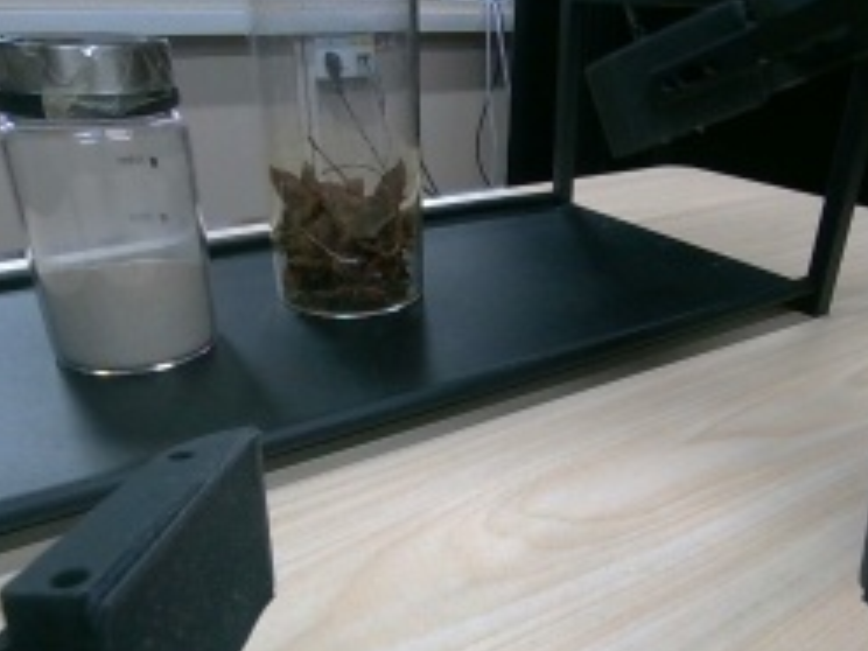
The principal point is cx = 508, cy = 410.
Along the camera axes (x right, y up, z backward), how far is the metal lid from the camera in each direction? Give signed values in metres.
Answer:
(-0.121, 0.099, -0.223)
The camera defines the axes x right, y up, z backward. What's the position of the jar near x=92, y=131 relative to it in metres?
Answer:
(-0.126, 0.084, -0.229)
